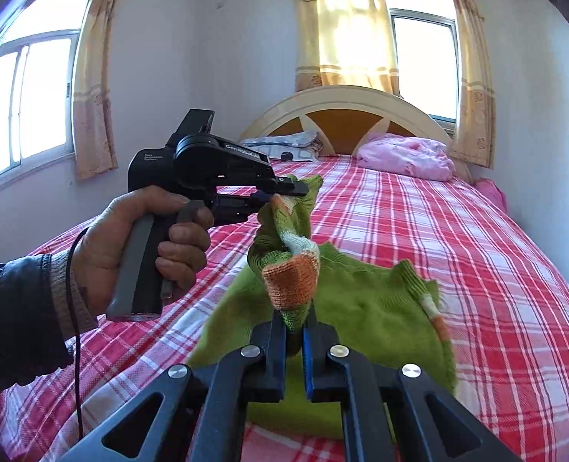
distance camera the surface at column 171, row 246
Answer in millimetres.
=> ~151 mm.
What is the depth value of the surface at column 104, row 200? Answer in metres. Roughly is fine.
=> ~1.28 m.
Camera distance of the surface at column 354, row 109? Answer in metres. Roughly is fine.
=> ~1.43 m.
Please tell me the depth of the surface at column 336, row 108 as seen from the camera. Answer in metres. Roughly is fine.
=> ~1.48 m.
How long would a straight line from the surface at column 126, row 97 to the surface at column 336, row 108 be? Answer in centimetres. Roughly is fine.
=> ~155 cm.
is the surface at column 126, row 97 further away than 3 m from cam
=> No.
